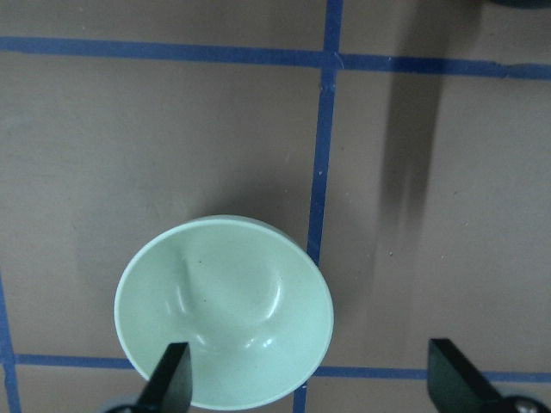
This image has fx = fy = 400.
**Question:** How far away from the viewer does point 176,33 sit in centimeters? Leave out the unit.
**Answer:** 24.9

**Question:** Which of the two, point 440,100 or point 368,359, is further from the camera?
**Answer:** point 368,359

**Question:** between point 74,326 and point 81,15 which is further from camera
**Answer:** point 74,326

